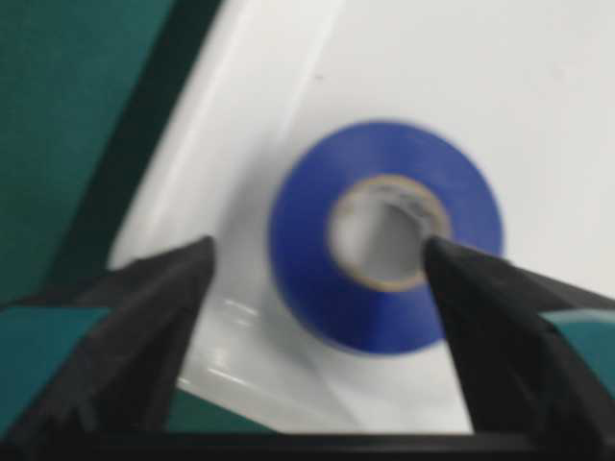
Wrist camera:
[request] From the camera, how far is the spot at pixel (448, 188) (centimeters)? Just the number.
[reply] 19.6
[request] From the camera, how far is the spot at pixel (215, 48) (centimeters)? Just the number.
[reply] 19.2
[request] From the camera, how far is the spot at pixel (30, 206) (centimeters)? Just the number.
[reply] 22.7
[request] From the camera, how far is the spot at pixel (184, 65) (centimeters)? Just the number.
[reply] 23.2
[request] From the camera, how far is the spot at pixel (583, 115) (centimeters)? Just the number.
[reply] 21.5
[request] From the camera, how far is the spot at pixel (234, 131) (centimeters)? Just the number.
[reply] 21.5
